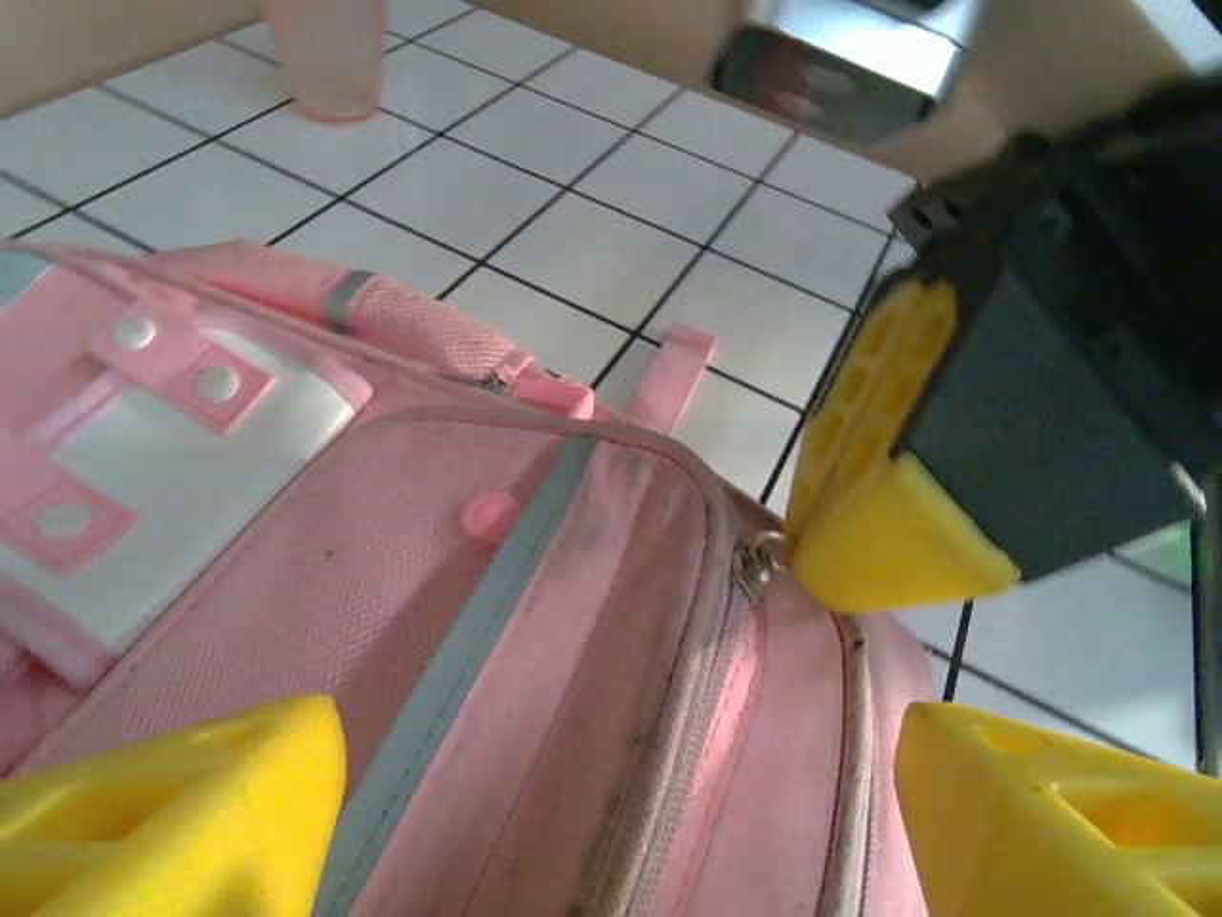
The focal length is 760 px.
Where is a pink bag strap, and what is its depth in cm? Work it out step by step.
Position in the image: (663, 392)
Opposite edges: (650, 366), (694, 390)
Size in pixels = √((694 - 650)² + (390 - 366)²) = 50 px
Real size ≈ 2.6 cm
Distance from the camera = focal length × real size / size in pixels = 760 × 2.6 / 50 = 39.5 cm
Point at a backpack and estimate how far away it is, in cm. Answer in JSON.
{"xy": [291, 478], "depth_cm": 22.8}
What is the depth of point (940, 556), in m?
0.135
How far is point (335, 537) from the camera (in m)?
0.205
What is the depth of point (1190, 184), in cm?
11.7
